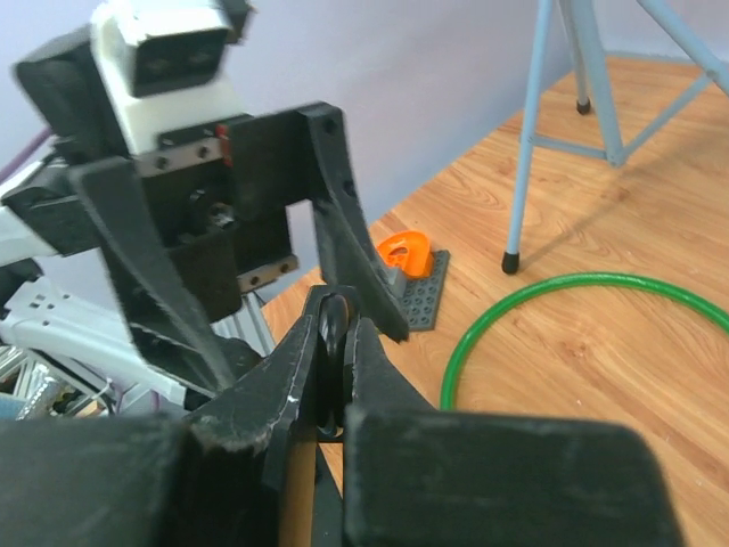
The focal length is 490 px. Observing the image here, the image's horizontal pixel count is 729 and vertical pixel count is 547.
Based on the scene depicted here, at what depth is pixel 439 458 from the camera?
3.2cm

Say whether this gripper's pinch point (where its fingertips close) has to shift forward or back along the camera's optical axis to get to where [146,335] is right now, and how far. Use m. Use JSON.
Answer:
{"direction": "forward", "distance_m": 0.076}

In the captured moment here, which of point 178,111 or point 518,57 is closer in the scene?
point 178,111

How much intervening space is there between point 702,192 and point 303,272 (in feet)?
1.846

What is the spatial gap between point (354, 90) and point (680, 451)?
2.029 feet

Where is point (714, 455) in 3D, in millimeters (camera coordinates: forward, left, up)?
(371, -261, -135)

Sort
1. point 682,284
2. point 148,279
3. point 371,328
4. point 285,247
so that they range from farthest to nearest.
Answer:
point 682,284
point 285,247
point 148,279
point 371,328

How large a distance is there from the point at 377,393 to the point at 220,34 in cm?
17.3

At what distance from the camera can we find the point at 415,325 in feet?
1.956

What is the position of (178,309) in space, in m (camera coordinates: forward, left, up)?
(0.195, 0.076, -0.015)

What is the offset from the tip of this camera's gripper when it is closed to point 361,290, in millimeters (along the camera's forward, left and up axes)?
(99, -10, 9)

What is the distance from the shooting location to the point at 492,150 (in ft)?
2.579

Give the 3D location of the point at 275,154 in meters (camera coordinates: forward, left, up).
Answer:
(0.243, 0.045, 0.060)

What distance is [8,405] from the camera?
845 mm

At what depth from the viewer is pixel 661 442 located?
1.292ft

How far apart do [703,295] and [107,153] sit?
503 mm

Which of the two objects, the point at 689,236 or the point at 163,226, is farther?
the point at 689,236

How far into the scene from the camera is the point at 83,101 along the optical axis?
0.820ft

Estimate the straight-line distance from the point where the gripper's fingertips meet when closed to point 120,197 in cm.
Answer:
10.7

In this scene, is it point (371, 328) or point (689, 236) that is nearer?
point (371, 328)

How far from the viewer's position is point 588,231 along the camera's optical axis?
579 millimetres

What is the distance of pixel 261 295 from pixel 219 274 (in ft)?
1.976

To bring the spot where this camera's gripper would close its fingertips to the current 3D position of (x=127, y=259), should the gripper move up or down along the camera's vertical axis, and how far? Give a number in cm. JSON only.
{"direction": "up", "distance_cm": 2.3}

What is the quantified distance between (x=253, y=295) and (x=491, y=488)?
0.810 m

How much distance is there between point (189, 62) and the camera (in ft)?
0.654

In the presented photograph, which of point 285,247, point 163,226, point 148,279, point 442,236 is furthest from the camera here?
point 442,236

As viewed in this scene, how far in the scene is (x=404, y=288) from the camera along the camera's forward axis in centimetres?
64.3
